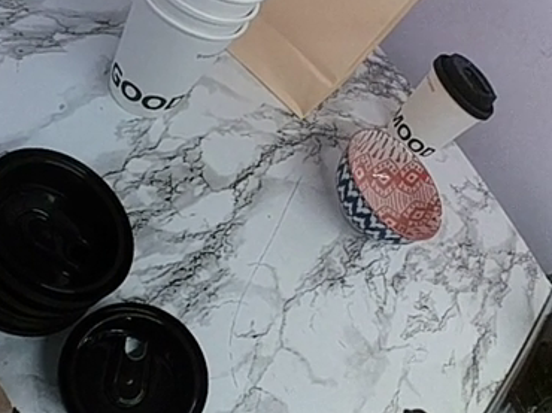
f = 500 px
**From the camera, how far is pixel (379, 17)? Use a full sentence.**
In this image, the depth of pixel (379, 17) is roughly 42.1 centimeters.

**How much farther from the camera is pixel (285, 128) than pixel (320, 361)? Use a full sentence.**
The camera's distance to pixel (285, 128) is greater than its distance to pixel (320, 361) by 12.2 centimeters.

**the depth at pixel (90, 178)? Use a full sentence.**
The distance from the camera to pixel (90, 178) is 27.0 centimeters.

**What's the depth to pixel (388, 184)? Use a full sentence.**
Looking through the camera, pixel (388, 184) is about 48.4 centimeters away.

